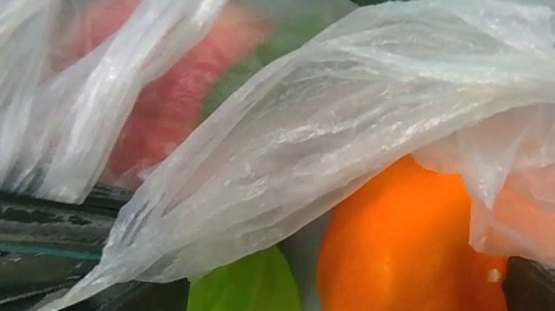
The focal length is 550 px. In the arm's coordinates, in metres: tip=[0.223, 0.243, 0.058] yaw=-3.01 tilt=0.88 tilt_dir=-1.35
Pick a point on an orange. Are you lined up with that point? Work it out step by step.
Orange: pixel (419, 291)
Where the gripper would land if lowered straight down: (346, 266)
Error right in the picture ≈ 0.020 m
Error up in the picture ≈ -0.005 m
Picture right, in the arm's axes = (cos(yaw), sin(yaw)) = (cos(-3.01), sin(-3.01)) = (-0.991, -0.131)
Picture up, in the arm's axes = (-sin(yaw), cos(yaw)) = (0.131, -0.991)
Move = error right · picture right + error up · picture up = 0.020 · (-0.991, -0.131) + (-0.005) · (0.131, -0.991) = (-0.020, 0.002) m
New position = tip + move = (0.223, 0.243) + (-0.020, 0.002) = (0.203, 0.245) m
Distance to move = √((-0.020)² + 0.002²) = 0.02010 m
Lined up (within 0.02 m)? 0.02010 ≥ 0.02, so no
